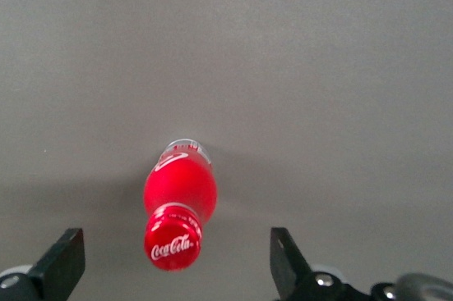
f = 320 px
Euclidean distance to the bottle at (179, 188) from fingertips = 1.2in
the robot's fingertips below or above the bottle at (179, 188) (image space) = below
